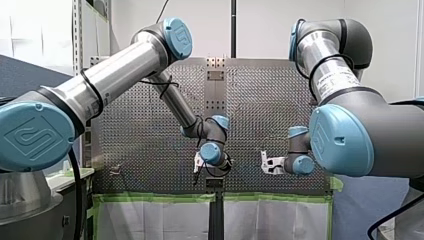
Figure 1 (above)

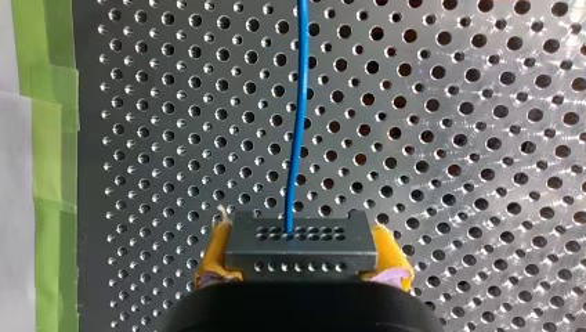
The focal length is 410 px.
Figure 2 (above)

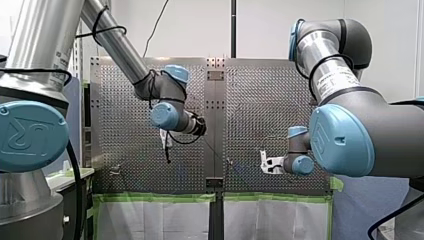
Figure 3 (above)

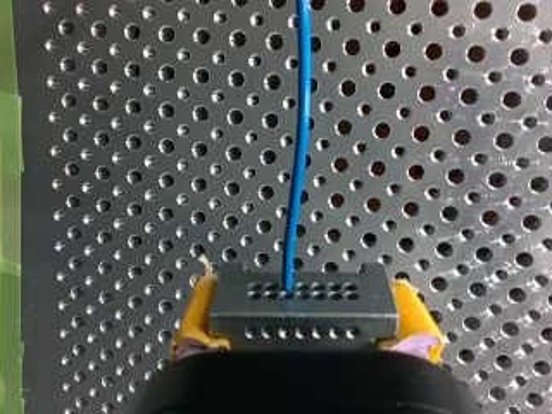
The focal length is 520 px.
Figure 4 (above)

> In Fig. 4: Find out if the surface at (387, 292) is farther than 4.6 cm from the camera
Yes
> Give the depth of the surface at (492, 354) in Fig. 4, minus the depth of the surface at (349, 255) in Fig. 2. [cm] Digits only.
18.3
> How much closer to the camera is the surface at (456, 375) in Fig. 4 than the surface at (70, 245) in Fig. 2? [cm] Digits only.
5.9
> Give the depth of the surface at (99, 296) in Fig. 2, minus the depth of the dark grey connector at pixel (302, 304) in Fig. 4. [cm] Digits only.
24.7
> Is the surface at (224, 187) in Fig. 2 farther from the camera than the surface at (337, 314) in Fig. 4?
Yes
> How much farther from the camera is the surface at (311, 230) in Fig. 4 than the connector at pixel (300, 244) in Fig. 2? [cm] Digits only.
18.9
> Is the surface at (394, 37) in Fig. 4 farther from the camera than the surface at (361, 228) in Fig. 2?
Yes
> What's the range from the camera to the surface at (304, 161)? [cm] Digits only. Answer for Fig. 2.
29.0
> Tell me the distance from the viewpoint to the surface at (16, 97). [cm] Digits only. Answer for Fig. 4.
31.8
